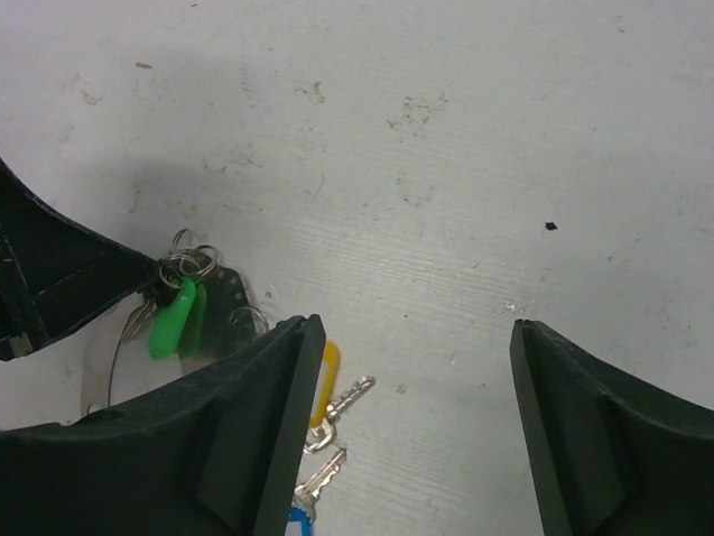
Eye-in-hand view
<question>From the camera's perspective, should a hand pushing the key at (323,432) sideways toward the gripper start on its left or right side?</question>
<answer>Left.</answer>
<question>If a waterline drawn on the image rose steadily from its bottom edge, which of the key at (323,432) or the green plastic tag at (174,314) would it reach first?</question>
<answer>The key.</answer>
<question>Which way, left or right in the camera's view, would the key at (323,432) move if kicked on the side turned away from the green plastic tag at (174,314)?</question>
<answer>Left.</answer>
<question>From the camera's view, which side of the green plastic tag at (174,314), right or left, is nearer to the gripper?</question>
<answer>Right.</answer>
